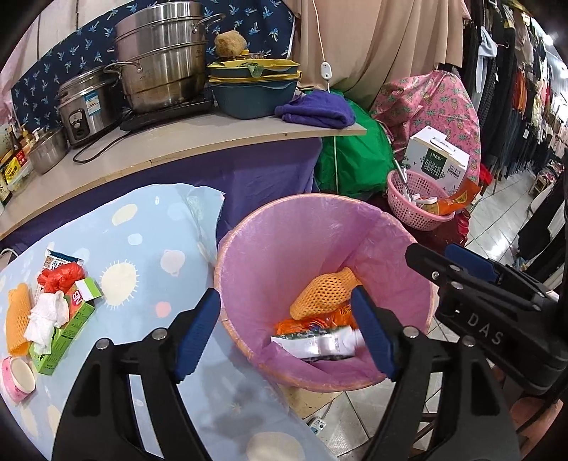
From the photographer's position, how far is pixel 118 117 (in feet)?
1.792

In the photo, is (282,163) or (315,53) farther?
(315,53)

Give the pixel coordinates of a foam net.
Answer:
(323, 294)

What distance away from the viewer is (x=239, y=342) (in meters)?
0.166

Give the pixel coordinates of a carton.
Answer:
[312, 346]

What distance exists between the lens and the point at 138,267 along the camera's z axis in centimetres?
23.2

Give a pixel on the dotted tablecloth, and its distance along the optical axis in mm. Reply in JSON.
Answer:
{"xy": [149, 240], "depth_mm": 263}

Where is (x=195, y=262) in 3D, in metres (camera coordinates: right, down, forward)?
(-0.111, 0.040, 0.254)

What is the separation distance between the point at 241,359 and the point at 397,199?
652mm

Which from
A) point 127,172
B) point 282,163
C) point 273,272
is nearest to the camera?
point 273,272

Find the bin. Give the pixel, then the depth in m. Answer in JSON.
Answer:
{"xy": [387, 260], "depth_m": 0.293}

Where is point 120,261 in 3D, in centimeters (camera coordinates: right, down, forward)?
(-22.1, 4.2, 23.2)

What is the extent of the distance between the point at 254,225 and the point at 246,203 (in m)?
0.380

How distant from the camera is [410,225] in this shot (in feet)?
2.128

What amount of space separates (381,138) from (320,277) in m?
0.631

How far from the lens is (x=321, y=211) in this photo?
1.016 feet

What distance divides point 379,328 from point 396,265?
0.760ft

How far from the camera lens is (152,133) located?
0.450m

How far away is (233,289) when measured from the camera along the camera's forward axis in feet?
0.727

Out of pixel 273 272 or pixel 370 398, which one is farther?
pixel 370 398

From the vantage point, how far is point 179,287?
8.90 inches
